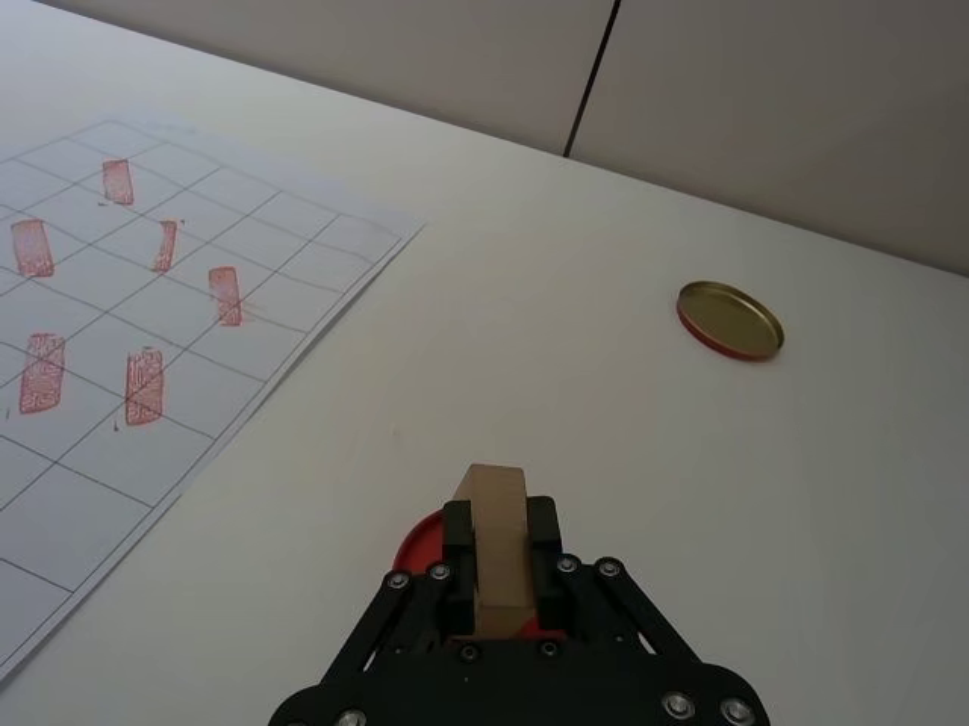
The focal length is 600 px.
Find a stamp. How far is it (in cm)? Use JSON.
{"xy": [495, 546], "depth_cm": 16.2}
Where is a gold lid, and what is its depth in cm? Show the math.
Pixel: (727, 318)
Edge pixels: (680, 293), (779, 350)
Apparent size = √((779 − 680)² + (350 − 293)²) = 114 px
Physical size ≈ 6.4 cm
Depth = focal length × physical size / apparent size = 600 × 6.4 / 114 = 33.7 cm
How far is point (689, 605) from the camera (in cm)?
21.9
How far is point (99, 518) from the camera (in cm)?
19.2
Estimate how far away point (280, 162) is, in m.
0.357
